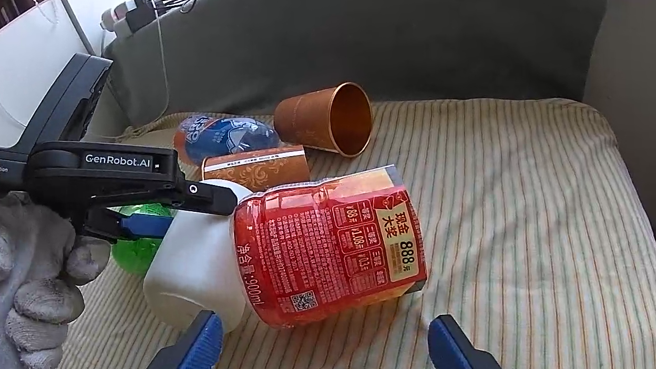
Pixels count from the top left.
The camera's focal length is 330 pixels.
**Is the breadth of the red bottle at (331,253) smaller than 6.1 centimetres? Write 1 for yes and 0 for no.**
0

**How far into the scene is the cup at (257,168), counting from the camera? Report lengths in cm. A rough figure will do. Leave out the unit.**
24

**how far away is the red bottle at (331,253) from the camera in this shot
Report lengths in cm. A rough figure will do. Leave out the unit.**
16

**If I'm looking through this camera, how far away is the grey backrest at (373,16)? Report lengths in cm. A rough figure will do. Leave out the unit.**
33

